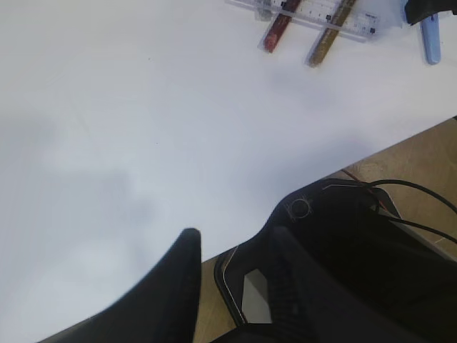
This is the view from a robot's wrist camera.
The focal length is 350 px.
**What side-to-side motion aligns the claw with the ruler near <360, 23>? I need it in centimetres.**
It comes to 13.9 cm right.

**The ruler near <360, 23>: still ahead of the fingertips after they advance 20 cm in the direction they face?**
yep

**Looking through the wrist camera, do I go up or down to face the ruler near <360, 23> head-on?**
Needs to go up.

